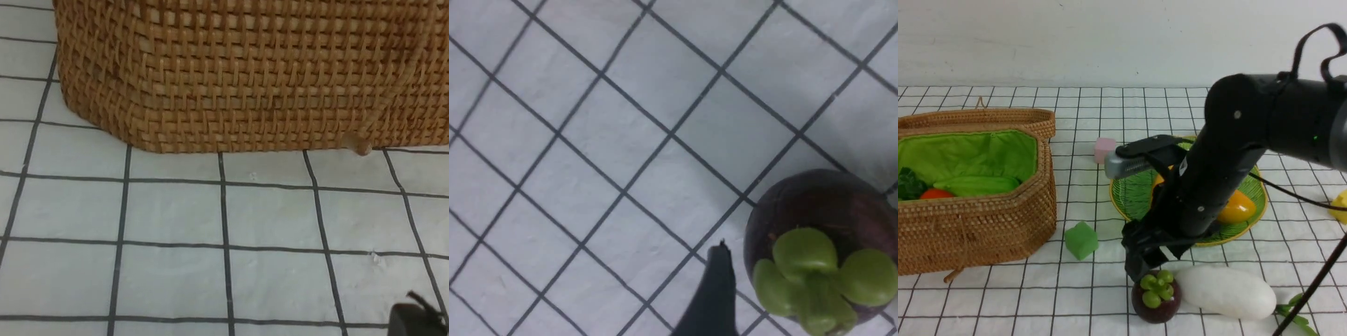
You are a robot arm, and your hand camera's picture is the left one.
Compare the depth of the white cloth at (x=173, y=281) and the spot at (x=330, y=121); which is closer to the camera?
Answer: the white cloth at (x=173, y=281)
Can you see whether the spot at (x=445, y=19) or the spot at (x=300, y=312) is farther from the camera?
Answer: the spot at (x=445, y=19)
distance camera the spot at (x=131, y=55)
Answer in centimeters. No need to be exact.
Answer: ~26 cm
Roughly how far is the white cloth at (x=173, y=281) from the spot at (x=281, y=216) in the actual scene? Answer in centimeters. No need to be exact.
Answer: ~7 cm
Determine whether the spot at (x=281, y=216) is positioned farther from the camera than the spot at (x=74, y=292).
Answer: yes
